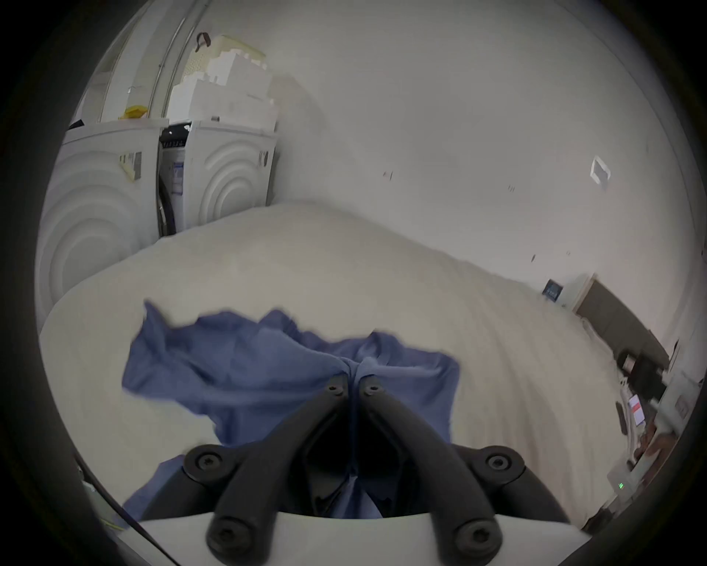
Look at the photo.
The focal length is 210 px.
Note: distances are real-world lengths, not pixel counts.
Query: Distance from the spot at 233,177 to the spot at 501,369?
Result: ~106.5 cm
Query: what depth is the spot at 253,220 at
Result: Approximately 62.1 cm.
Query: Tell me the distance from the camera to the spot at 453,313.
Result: Roughly 47.7 cm.
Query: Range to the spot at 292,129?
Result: It's about 90.9 cm away.
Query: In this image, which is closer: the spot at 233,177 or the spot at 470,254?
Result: The spot at 233,177, I think.
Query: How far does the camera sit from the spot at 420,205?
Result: 98.6 cm, roughly.
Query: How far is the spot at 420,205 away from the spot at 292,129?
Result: Somewhere around 81.4 cm.
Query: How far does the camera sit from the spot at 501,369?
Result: Maybe 34.5 cm.
